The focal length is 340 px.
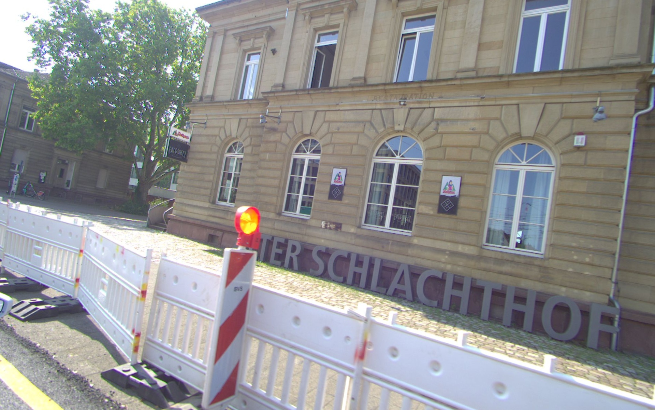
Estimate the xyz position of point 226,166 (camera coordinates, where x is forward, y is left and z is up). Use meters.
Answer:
(14.78, 4.52, 2.03)

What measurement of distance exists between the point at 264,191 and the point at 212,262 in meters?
3.36

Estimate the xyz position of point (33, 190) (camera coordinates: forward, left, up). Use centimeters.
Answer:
(2768, 2433, 187)

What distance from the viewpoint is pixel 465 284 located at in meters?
8.02

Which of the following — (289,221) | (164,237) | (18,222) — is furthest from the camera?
(164,237)

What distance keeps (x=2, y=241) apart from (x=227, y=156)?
30.8 ft

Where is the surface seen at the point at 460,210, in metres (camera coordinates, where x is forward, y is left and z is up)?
(8.79, -3.44, 0.10)

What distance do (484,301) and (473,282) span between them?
1.61 feet

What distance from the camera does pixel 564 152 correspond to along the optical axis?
782cm

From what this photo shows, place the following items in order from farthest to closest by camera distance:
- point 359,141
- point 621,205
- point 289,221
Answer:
point 289,221 → point 359,141 → point 621,205

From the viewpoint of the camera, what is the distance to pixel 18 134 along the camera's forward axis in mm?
31110

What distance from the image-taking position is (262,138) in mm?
13278

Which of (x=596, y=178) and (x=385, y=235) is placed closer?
(x=596, y=178)

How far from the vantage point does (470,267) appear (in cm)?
851

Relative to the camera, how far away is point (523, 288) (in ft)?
25.9

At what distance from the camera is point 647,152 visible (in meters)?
7.45

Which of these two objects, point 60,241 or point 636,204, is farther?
point 636,204

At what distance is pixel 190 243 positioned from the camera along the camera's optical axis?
43.5 feet

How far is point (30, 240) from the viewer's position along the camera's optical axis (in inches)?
196

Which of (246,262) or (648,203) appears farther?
(246,262)

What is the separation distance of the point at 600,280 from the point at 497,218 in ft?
8.25

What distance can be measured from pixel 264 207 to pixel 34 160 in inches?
1308

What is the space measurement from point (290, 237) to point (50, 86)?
29.6 m
